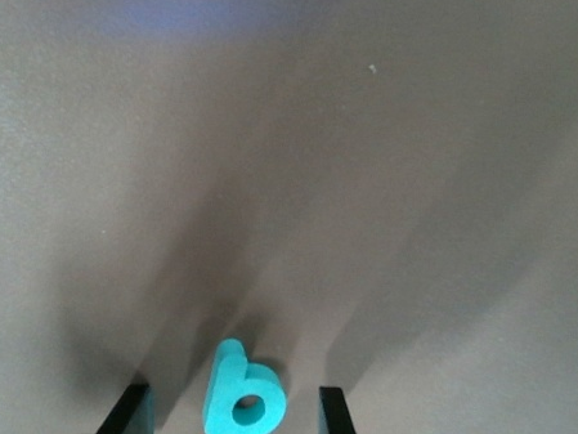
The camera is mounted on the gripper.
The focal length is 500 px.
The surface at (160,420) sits 154 mm from the camera.
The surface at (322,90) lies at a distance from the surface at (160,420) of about 112 mm.
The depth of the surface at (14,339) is 135 mm.
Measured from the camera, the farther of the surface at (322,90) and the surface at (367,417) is the surface at (367,417).
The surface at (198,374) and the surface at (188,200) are 56 mm apart.
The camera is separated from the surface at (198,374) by 152 mm.
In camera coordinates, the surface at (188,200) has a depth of 134 mm.
